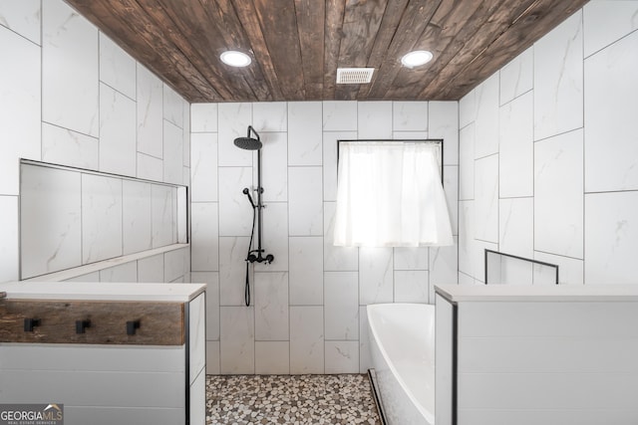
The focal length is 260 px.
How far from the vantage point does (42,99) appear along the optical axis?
109 centimetres

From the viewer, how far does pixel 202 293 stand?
36.4 inches

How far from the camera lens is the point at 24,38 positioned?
1.03 metres

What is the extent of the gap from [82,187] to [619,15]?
2.56 m

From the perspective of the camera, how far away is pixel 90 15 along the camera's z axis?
1.27 metres

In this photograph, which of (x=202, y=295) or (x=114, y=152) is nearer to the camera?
(x=202, y=295)

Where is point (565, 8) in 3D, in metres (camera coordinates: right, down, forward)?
(1.12, -0.93, 1.20)

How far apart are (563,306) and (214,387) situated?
2.38 metres

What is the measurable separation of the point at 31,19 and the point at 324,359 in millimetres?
2664

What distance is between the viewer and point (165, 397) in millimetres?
822

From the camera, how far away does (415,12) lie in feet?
4.06

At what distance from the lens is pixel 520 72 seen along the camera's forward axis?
156 centimetres

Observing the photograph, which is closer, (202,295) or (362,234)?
(202,295)

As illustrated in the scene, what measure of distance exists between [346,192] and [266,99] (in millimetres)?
1032

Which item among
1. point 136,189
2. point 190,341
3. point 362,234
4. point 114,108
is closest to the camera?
point 190,341

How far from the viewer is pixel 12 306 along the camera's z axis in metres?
0.85

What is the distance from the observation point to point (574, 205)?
1.24 metres

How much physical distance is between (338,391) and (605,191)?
81.5 inches

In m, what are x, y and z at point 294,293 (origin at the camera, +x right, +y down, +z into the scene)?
(-0.21, 0.70, 2.29)

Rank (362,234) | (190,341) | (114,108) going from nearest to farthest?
(190,341) < (114,108) < (362,234)

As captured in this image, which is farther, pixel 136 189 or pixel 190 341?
pixel 136 189

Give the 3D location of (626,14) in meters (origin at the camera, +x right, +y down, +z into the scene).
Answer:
(1.19, -0.77, 1.02)

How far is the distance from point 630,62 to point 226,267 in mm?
2606
